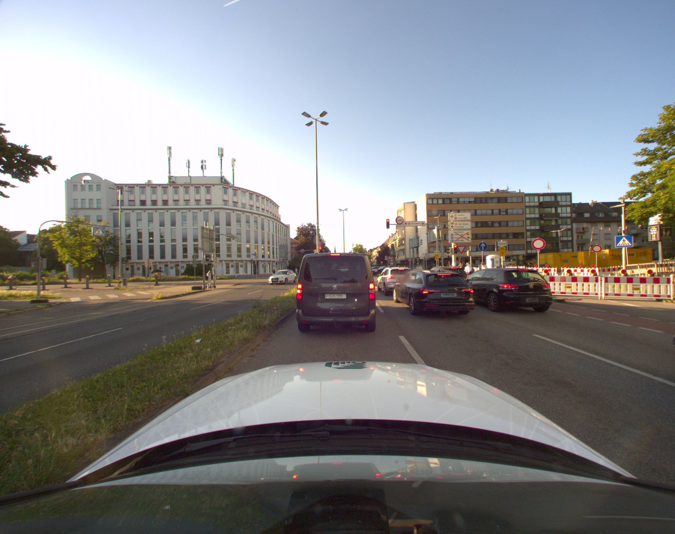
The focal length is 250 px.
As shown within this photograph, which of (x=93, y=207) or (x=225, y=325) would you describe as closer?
(x=225, y=325)

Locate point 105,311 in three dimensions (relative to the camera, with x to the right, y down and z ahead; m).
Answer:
(-10.43, 2.02, 11.12)

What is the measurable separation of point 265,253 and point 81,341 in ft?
206

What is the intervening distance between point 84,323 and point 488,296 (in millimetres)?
13618

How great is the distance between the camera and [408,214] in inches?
2623

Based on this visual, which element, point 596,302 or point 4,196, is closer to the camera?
point 596,302

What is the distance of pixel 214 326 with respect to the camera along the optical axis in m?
5.87

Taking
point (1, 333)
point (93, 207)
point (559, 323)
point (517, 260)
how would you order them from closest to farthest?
point (559, 323) → point (1, 333) → point (517, 260) → point (93, 207)

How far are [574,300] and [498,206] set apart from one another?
5770 cm

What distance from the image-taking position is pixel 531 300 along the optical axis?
25.9 feet

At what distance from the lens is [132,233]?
5588 centimetres

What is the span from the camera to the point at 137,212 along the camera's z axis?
2208 inches

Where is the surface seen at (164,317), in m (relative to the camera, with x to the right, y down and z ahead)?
(-6.10, 1.76, 8.69)

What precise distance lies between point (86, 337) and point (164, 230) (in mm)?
61231

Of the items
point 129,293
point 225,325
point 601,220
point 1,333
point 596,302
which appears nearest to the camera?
point 225,325

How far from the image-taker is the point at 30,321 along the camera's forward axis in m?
9.78

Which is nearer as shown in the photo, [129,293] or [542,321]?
[542,321]

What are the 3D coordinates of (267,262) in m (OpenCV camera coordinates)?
(-20.72, -0.78, 70.44)

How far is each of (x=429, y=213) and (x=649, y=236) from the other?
37.7 m

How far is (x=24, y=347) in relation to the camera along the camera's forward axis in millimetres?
5565

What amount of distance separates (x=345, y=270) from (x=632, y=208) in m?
24.0

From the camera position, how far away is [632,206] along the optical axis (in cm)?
1745

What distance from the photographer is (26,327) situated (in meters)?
8.28
